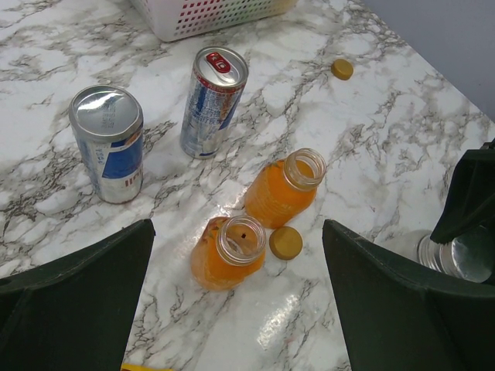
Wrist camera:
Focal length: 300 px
Operator: Which piece, left or right, would the jar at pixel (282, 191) land in if the picture were sliced top to bottom at a point between the jar and the silver lid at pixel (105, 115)?
Robot: right
Operator: In this frame rotated by 180 degrees, is the silver lid to the right or left of the jar?
Robot: right
Operator: Scanning this photo from top to bottom, which of the silver lid or the jar do you reach last?
Robot: the jar
Operator: If the items were listed from top to bottom as they appear in the image, would the silver lid come after the jar?
Robot: no
